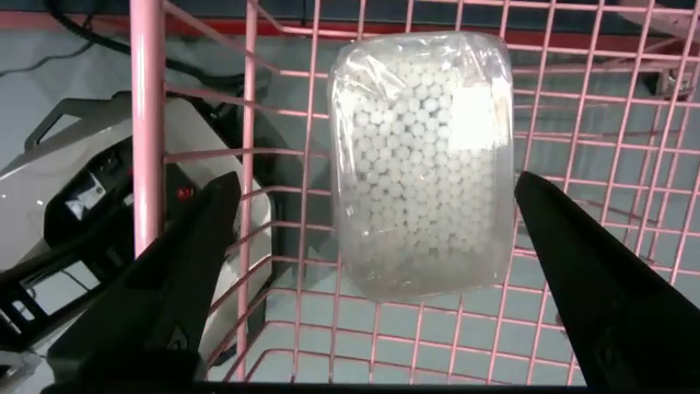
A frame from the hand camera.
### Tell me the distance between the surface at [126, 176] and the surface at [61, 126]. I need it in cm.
Roughly 17.1 centimetres.

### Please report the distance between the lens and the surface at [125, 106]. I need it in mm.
It's roughly 632 millimetres from the lens.

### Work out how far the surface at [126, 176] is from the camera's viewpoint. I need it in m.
0.689 metres or so.

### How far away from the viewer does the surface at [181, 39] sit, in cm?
Estimated at 82.3 centimetres.

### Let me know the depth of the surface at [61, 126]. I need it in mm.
701 millimetres from the camera.

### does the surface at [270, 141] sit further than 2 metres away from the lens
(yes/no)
no

